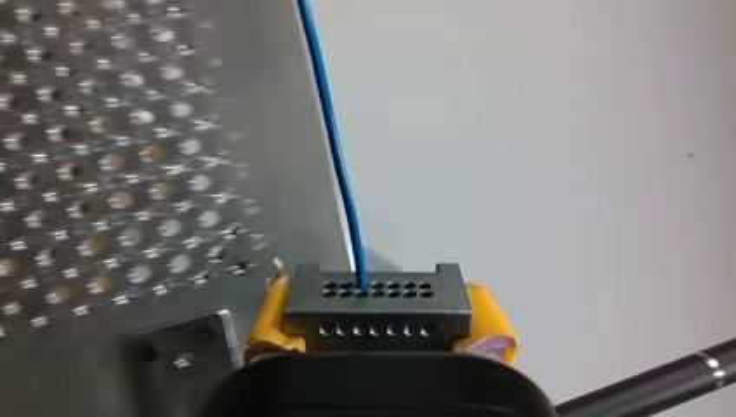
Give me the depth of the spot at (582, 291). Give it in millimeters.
~366 mm
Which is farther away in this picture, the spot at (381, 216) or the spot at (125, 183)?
The spot at (381, 216)
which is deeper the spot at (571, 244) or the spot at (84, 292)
The spot at (571, 244)
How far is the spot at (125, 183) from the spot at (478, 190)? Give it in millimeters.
~210 mm
